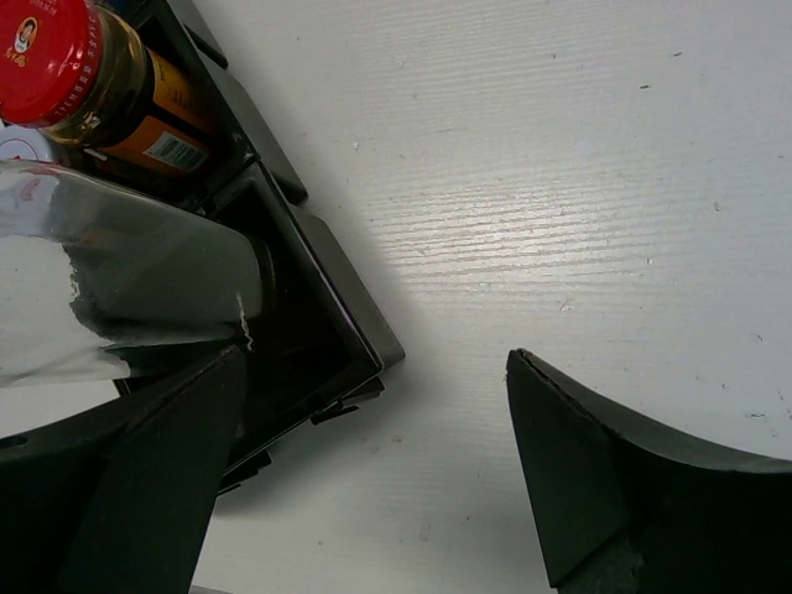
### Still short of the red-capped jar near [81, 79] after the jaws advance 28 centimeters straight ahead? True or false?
False

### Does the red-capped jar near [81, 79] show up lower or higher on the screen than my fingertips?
Higher

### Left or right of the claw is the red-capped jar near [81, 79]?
left

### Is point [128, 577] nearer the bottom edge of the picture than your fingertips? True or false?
True

